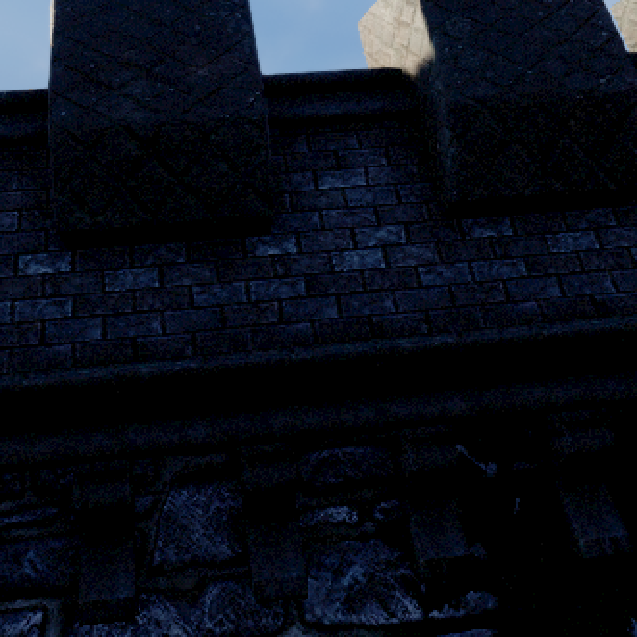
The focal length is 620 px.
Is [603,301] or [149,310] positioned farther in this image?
[603,301]

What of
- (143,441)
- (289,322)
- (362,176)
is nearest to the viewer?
(143,441)

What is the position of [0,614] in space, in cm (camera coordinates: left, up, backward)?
(189, -172, -378)

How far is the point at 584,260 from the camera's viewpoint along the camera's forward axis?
447cm

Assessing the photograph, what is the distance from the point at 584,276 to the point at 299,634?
287cm

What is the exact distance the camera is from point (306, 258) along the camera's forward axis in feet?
13.5

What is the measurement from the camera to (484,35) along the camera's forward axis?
4.16 metres

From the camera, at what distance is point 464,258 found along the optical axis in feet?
14.1

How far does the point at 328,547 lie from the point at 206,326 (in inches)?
61.4

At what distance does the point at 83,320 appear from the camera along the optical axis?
375 cm

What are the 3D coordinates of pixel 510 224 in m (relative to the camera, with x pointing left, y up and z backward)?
(-1.30, 0.68, -4.44)

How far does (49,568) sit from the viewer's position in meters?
3.88

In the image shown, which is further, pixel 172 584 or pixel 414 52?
pixel 414 52

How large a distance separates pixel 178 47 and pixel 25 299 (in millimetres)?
1907

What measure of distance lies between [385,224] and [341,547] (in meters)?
2.06

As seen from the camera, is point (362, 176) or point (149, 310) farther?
point (362, 176)

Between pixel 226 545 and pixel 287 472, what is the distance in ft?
2.14

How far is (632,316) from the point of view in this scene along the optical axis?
4388mm

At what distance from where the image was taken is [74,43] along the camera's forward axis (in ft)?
11.8

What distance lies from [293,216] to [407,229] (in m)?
0.78

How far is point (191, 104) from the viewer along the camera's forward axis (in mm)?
3645

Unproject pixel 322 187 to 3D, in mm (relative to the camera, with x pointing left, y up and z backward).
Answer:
(-23, 919, -4247)

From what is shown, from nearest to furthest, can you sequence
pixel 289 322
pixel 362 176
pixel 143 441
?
pixel 143 441
pixel 289 322
pixel 362 176
